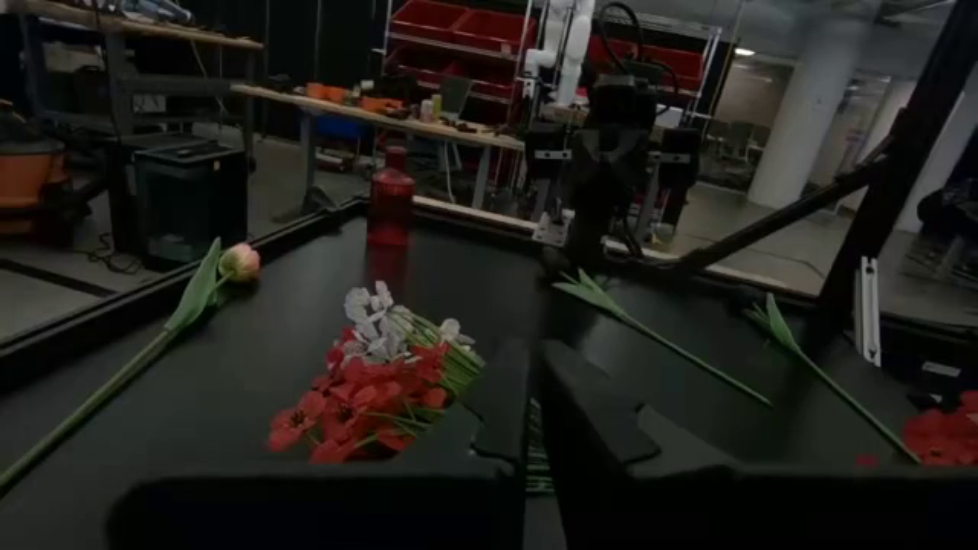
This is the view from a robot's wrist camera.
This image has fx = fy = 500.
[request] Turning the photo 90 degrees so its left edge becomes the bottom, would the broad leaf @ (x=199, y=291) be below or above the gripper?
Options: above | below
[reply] below
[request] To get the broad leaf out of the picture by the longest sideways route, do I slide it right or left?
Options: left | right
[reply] right
